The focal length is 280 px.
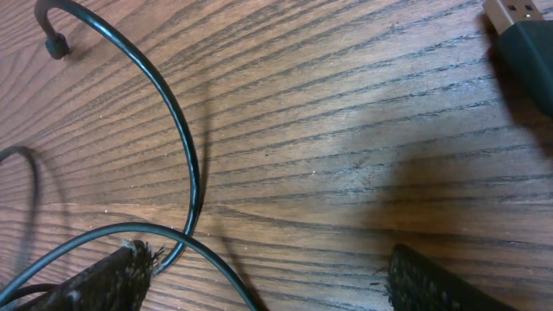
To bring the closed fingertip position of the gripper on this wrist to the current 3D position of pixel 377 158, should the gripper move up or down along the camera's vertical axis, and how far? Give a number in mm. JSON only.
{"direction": "up", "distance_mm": 33}

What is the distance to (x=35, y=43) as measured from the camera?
0.207 metres

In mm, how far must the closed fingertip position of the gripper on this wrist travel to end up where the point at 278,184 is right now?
34

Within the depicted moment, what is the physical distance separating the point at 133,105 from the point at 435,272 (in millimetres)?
162

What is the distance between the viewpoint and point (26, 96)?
0.214 m

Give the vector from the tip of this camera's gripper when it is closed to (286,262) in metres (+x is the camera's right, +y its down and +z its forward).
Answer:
(0.005, 0.011, 0.024)

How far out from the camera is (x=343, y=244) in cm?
10.8

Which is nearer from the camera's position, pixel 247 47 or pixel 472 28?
pixel 472 28

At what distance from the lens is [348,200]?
0.352 ft

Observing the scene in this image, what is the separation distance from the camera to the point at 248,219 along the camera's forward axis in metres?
0.127

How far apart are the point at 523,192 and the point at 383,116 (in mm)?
47

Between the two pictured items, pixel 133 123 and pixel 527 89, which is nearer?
pixel 527 89

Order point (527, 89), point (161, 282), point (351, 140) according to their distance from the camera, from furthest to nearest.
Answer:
point (161, 282)
point (351, 140)
point (527, 89)

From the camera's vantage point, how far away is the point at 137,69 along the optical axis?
0.521ft

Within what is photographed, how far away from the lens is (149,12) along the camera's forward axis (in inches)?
6.07

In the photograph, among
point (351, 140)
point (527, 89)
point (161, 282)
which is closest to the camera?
point (527, 89)

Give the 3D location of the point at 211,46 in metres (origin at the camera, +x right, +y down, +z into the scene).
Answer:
(-0.030, -0.052, 0.136)

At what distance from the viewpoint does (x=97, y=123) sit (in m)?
0.175

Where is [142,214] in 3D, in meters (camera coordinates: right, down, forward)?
(-0.075, 0.034, 0.158)

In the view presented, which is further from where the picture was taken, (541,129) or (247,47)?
(247,47)

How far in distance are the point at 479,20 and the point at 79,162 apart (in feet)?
0.730

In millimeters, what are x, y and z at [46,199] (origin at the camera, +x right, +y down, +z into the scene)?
(-166, 33, 202)

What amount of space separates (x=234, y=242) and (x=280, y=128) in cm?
5.7

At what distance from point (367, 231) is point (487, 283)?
39mm

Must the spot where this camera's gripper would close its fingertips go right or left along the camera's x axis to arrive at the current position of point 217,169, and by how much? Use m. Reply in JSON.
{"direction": "left", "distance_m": 0.027}

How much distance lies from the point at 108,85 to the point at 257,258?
0.137 m

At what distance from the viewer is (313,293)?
114 millimetres
